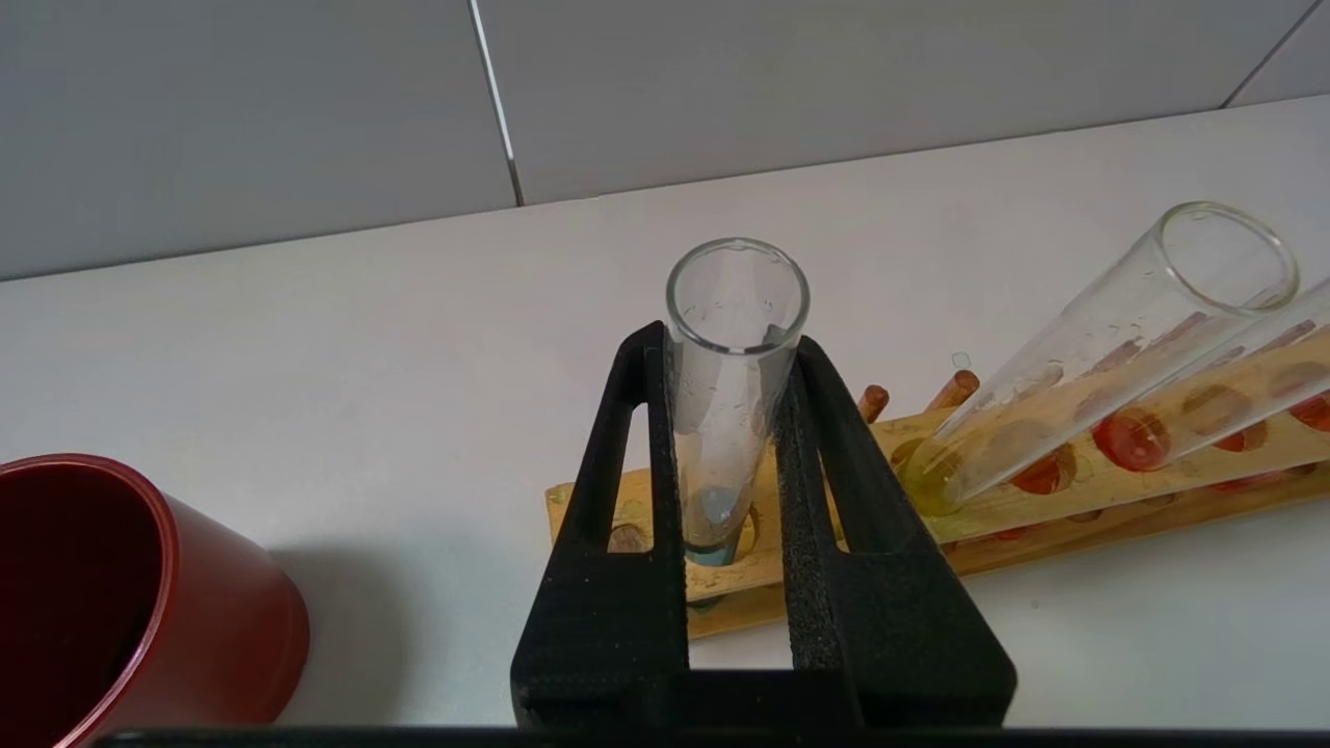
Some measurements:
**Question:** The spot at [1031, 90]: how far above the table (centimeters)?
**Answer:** approx. 2.7 cm

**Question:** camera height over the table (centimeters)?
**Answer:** approx. 26.0 cm

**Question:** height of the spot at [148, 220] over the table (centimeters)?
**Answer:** approx. 2.2 cm

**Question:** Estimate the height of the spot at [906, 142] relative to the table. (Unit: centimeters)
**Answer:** approx. 0.0 cm

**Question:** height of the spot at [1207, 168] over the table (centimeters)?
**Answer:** approx. 0.0 cm

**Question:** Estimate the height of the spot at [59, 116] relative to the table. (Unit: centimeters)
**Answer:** approx. 8.2 cm

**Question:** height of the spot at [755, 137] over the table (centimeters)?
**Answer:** approx. 2.0 cm

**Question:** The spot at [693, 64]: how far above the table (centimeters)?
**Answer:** approx. 7.0 cm

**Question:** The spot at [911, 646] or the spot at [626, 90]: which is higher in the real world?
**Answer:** the spot at [911, 646]

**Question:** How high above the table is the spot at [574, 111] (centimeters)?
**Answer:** approx. 5.3 cm

